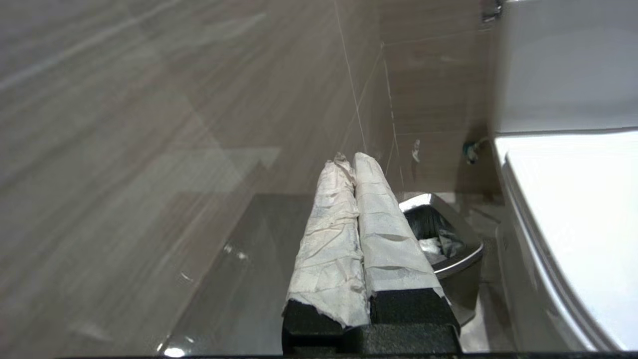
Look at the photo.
The surface at (x=456, y=176) has a depth from the camera of 1.180 metres.
The surface at (x=406, y=88) has a depth from the camera of 0.991 metres.
The surface at (x=483, y=202) has a depth from the camera of 1.171 metres.
